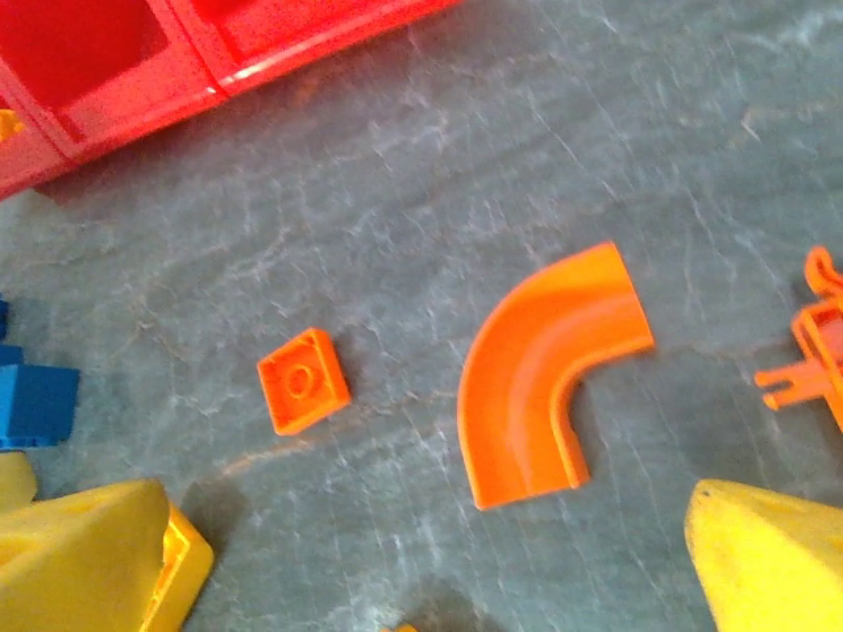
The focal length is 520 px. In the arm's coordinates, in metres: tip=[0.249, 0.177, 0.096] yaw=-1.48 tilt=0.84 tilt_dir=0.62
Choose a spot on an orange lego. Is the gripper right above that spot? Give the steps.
Orange lego: pixel (303, 381)
Where the gripper would land: (546, 479)
Error right in the picture ≈ -0.096 m
Error up in the picture ≈ 0.034 m
Picture right, in the arm's axes = (cos(yaw), sin(yaw)) = (cos(-1.48), sin(-1.48)) = (0.091, -0.996)
Picture up, in the arm's axes = (-sin(yaw), cos(yaw)) = (0.996, 0.091)
Move = error right × picture right + error up × picture up = -0.096 × (0.091, -0.996) + 0.034 × (0.996, 0.091) = (0.025, 0.099) m
Target = tip + move = (0.249, 0.177) + (0.025, 0.099) = (0.274, 0.276) m
Length of the move = √(0.025² + 0.099²) = 0.102 m
Lined up (within 0.02 m)? 0.102 ≥ 0.02, so no
